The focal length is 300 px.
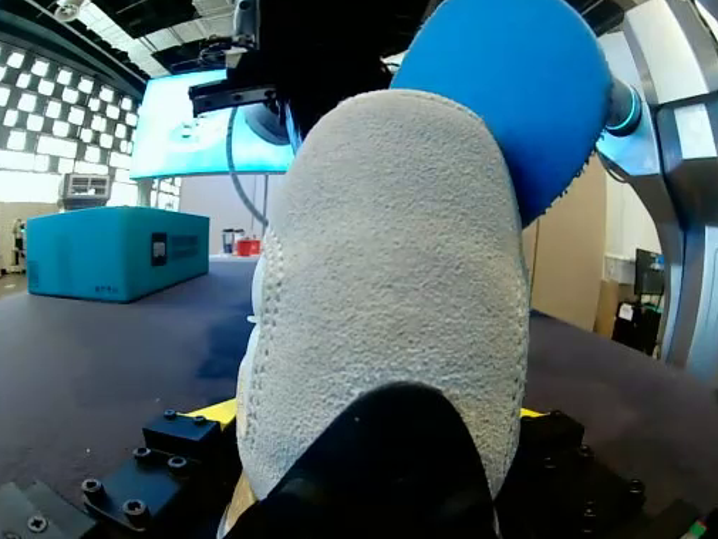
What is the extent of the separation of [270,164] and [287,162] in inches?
3.54

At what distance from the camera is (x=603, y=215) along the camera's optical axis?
6.848 feet

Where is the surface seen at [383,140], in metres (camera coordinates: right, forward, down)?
(0.006, 0.069, -0.032)

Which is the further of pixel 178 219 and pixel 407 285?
pixel 178 219

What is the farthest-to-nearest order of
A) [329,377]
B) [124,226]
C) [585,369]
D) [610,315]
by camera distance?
[610,315]
[124,226]
[585,369]
[329,377]

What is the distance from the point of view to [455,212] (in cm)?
6.5

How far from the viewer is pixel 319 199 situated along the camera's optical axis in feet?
0.225

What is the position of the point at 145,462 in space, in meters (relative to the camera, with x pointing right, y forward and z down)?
(-0.059, 0.054, 0.051)

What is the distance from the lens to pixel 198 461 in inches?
2.40

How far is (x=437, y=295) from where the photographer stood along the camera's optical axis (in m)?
0.061

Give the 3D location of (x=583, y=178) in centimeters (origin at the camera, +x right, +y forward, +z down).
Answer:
(201.1, 206.8, -85.3)

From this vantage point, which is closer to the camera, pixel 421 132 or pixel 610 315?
pixel 421 132

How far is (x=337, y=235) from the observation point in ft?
0.214

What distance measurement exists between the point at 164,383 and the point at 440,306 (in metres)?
0.191

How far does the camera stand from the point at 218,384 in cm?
17.3

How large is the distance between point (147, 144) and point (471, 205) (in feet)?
6.030

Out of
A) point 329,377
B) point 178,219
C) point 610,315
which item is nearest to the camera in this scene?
point 329,377

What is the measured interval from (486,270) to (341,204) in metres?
0.036

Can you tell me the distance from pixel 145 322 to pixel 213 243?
2.351 meters

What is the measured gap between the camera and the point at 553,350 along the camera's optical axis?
0.833 ft

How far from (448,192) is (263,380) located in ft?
0.199

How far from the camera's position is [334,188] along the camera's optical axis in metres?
0.068

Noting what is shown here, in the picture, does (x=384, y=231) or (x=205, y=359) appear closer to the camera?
(x=384, y=231)
